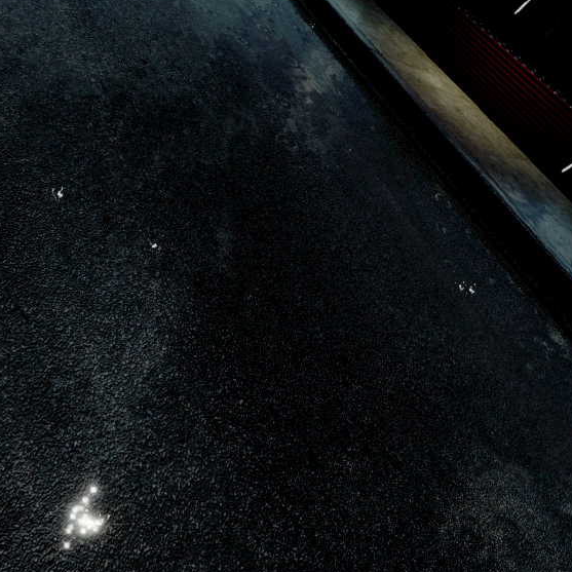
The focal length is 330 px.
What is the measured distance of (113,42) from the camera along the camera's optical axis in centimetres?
296

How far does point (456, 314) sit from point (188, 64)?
12.0ft

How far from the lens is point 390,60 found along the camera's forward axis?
5.99 m

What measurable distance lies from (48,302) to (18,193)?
2.40 feet

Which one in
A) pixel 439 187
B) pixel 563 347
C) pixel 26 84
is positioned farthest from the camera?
pixel 439 187

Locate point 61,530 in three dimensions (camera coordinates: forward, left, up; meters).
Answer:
(1.21, 0.84, -0.91)

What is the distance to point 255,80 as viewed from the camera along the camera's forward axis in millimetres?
3813

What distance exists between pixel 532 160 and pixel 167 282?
8.10 metres

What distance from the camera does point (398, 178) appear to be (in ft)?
13.5

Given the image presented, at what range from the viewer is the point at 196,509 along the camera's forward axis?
1439 millimetres

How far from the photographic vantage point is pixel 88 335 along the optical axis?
5.24ft

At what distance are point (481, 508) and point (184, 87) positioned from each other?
4.07 m

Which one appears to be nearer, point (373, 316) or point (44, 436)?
point (44, 436)

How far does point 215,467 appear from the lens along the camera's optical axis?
1.56 metres

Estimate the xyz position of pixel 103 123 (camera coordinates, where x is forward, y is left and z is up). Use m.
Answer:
(2.38, 1.37, 1.21)

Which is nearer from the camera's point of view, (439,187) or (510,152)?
(439,187)

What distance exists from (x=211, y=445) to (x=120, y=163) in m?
1.93

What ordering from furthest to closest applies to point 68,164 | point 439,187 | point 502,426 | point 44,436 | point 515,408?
point 439,187 → point 515,408 → point 502,426 → point 68,164 → point 44,436

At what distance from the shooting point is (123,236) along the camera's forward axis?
77.4 inches

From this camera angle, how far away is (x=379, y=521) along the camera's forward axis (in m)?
1.78

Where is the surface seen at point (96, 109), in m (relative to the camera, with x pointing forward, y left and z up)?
(2.42, 1.45, 1.34)

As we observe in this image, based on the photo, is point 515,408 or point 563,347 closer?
point 515,408

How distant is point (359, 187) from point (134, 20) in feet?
9.68
